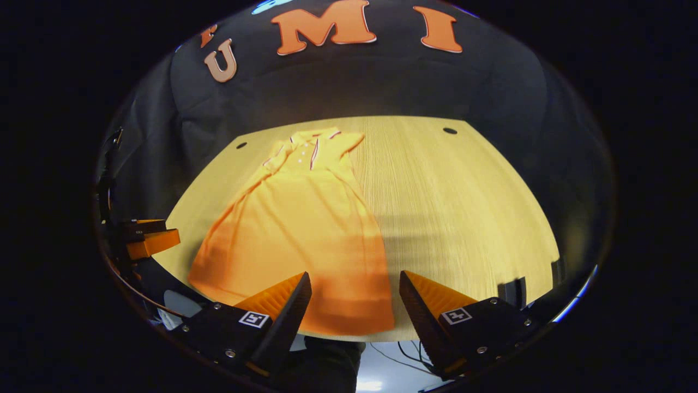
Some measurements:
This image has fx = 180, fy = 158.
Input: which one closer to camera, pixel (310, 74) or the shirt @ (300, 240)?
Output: shirt @ (300, 240)
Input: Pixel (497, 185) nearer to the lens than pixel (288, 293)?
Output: No.
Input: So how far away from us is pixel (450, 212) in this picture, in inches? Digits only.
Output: 11.3
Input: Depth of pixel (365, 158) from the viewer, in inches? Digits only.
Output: 17.3
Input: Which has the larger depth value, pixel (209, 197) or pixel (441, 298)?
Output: pixel (209, 197)
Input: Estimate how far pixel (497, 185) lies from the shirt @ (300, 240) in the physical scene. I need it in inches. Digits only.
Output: 17.7
